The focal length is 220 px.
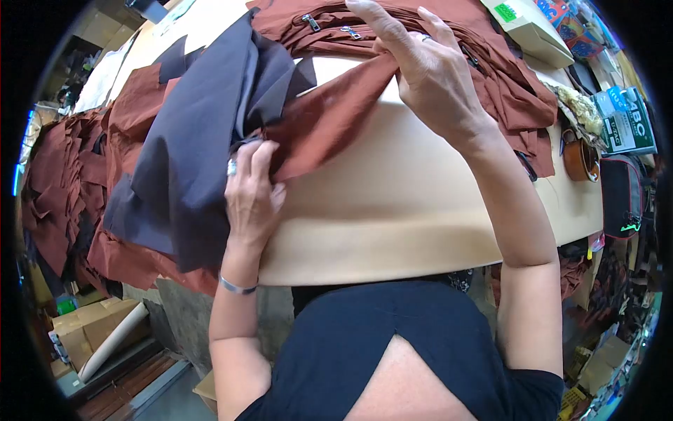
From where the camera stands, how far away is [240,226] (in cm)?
21.8

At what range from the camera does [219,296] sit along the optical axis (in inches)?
9.53

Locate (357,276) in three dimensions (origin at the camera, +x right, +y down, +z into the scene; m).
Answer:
(0.018, 0.076, 0.287)

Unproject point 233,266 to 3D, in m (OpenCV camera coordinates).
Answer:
(-0.133, 0.055, 0.229)

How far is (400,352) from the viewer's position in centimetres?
18.1

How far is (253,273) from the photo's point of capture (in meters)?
0.24

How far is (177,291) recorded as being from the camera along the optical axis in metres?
1.30

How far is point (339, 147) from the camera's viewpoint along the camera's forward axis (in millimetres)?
198

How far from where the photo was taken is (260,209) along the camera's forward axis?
215 millimetres

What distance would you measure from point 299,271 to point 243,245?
0.10 m

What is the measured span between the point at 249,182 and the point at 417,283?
0.814ft

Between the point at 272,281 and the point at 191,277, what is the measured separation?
16.0 centimetres

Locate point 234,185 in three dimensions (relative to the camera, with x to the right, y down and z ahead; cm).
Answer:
(-11.4, -3.7, 20.0)

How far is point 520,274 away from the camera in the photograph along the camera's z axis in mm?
183

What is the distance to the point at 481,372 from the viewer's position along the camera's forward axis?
133mm
